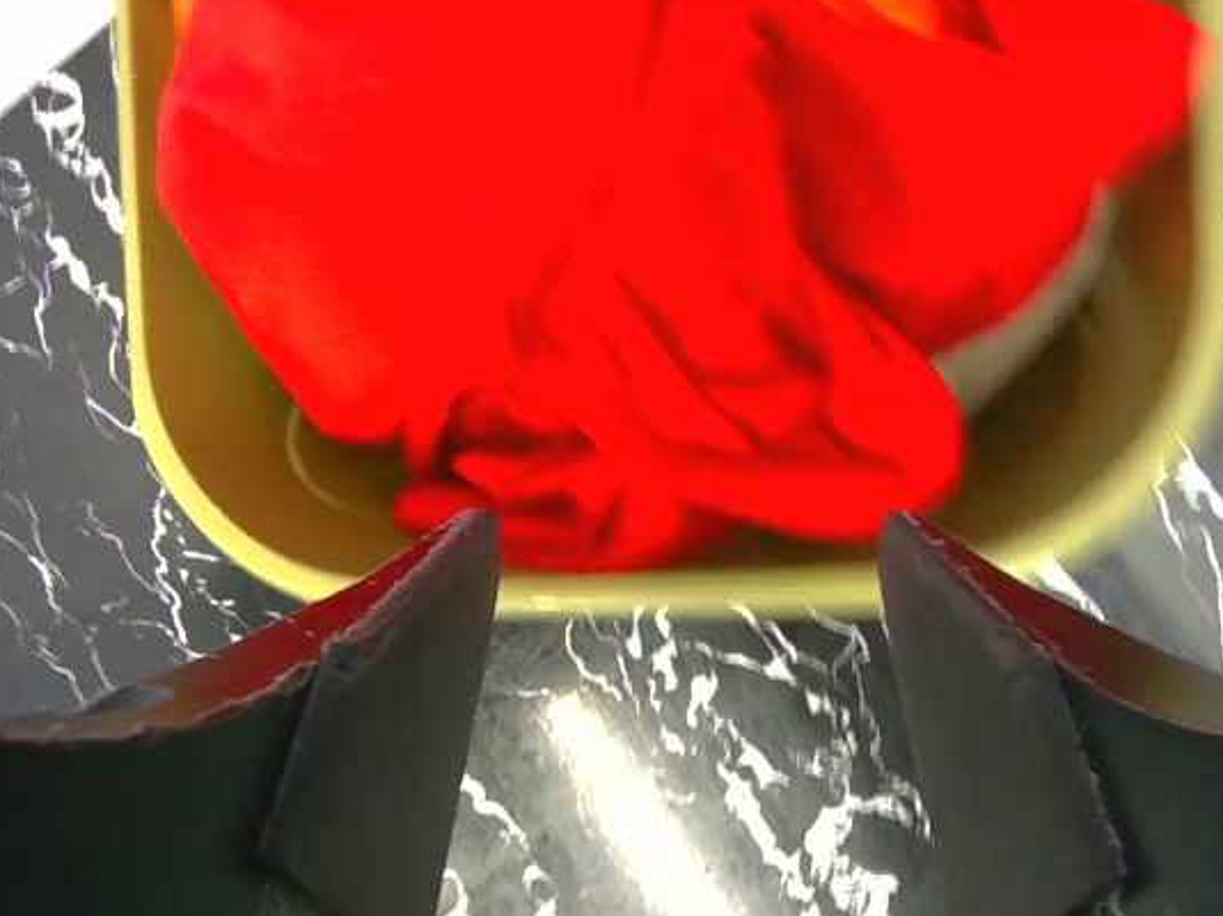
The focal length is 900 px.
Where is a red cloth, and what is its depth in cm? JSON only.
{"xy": [598, 218], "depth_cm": 18.2}
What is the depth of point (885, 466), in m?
0.20
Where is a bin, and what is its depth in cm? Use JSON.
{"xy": [1082, 436], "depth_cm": 22.8}
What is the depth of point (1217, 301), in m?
0.20
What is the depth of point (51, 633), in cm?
43.0
